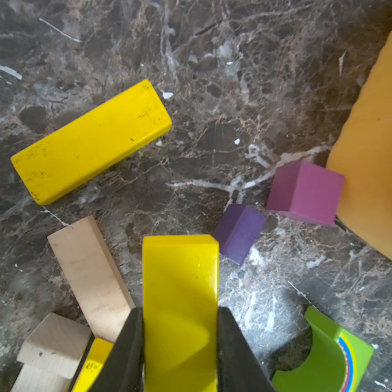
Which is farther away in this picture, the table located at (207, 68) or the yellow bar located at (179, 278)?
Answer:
The table, I'd say.
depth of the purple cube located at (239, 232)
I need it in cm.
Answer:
The depth is 12.6cm.
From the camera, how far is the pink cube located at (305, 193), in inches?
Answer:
Around 5.3in.
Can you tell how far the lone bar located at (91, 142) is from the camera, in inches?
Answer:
It's 4.9in away.
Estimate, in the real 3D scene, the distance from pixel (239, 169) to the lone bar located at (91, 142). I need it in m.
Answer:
My estimate is 0.098m.
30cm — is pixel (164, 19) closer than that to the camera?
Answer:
yes
